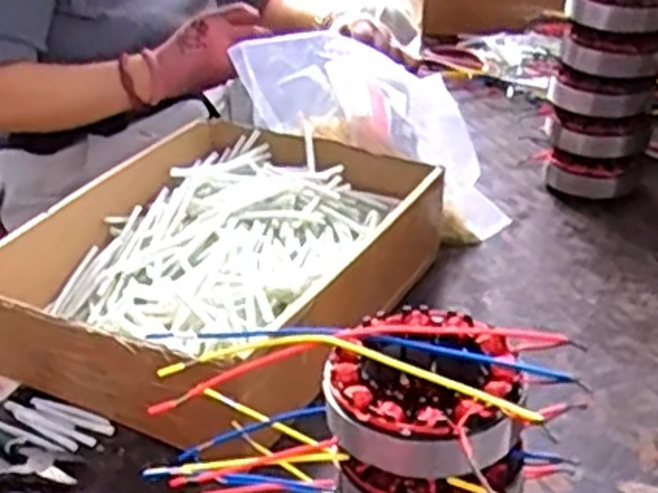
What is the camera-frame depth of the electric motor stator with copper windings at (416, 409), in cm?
40.2
